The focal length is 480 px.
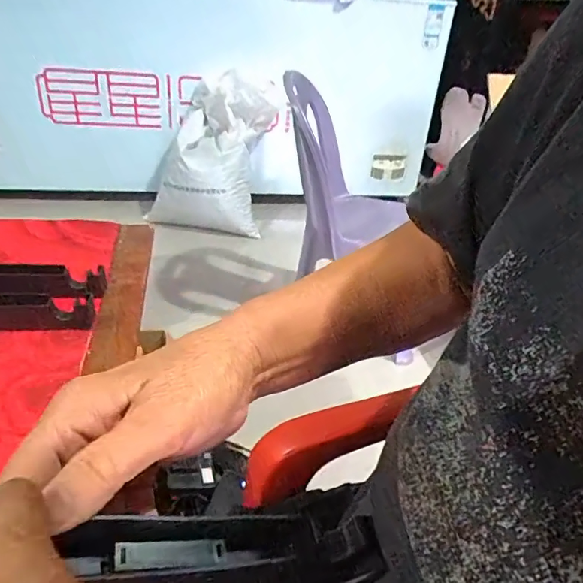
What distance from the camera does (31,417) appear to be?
0.379 metres

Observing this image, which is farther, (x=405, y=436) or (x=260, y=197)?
(x=260, y=197)

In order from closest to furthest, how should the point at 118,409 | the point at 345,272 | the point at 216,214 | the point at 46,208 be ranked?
the point at 118,409 → the point at 345,272 → the point at 216,214 → the point at 46,208

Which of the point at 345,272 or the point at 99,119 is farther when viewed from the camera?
the point at 99,119

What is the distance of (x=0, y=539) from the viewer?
0.138 m

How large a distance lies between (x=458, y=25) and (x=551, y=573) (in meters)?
2.110

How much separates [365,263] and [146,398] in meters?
0.172

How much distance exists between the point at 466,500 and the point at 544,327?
0.226 feet

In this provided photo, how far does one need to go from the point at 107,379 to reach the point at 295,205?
1.903 metres

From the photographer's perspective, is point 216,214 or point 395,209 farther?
point 216,214

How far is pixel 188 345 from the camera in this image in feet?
0.743

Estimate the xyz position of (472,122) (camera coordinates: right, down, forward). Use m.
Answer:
(0.744, -0.697, 1.977)

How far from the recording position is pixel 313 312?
27.8cm

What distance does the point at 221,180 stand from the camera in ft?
5.582

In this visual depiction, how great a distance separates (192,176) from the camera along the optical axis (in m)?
1.659

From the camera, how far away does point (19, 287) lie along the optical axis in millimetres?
504

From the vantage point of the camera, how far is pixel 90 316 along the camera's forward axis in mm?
488

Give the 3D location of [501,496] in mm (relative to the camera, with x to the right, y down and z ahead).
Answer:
(71, 69, 162)

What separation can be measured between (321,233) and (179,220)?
0.674 m

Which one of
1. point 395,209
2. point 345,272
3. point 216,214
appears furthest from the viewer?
point 216,214

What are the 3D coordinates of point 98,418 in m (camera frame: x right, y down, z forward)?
(-0.080, 0.053, 0.200)

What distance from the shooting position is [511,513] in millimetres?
158

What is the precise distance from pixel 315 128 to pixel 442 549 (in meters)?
1.205
